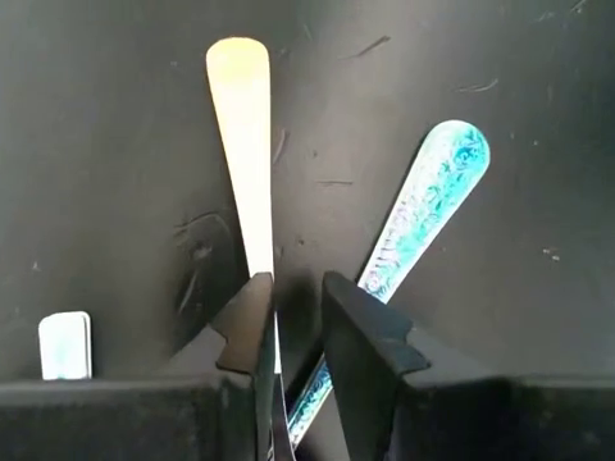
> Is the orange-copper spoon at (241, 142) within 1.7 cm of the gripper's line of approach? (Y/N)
N
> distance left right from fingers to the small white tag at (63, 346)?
Left by 0.062 m
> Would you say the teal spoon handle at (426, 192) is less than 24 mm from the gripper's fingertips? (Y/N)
N
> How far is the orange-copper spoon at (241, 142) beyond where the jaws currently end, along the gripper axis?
Approx. 0.023 m
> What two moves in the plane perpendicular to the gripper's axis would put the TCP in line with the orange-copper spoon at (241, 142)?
Left by 0.014 m, up by 0.037 m
